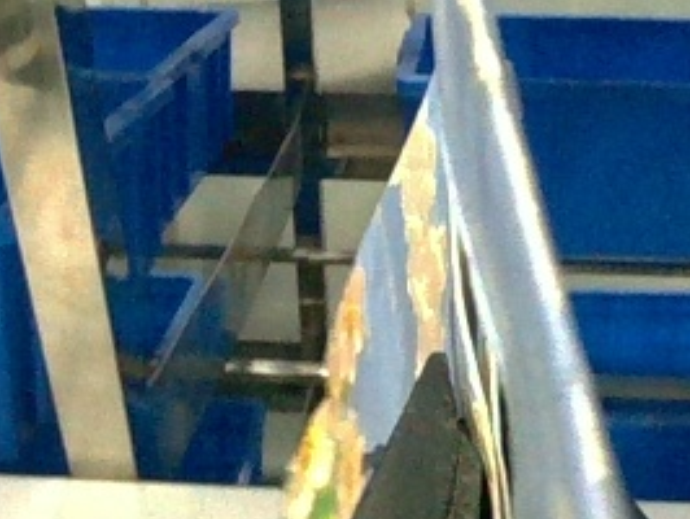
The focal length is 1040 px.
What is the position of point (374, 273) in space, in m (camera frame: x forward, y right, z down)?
(0.172, 0.005, 0.002)

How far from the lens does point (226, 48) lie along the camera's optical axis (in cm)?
116.0

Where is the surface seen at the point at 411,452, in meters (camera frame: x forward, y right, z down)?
(0.084, 0.005, 0.015)

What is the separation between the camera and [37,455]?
2.213 feet

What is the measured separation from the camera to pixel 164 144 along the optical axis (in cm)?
95.7

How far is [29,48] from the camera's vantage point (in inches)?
17.15

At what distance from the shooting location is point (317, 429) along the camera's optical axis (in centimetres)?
20.5

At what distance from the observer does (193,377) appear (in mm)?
739

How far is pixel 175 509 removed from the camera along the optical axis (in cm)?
55.3

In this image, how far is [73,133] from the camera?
17.95 inches

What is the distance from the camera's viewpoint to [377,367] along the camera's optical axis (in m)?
0.166
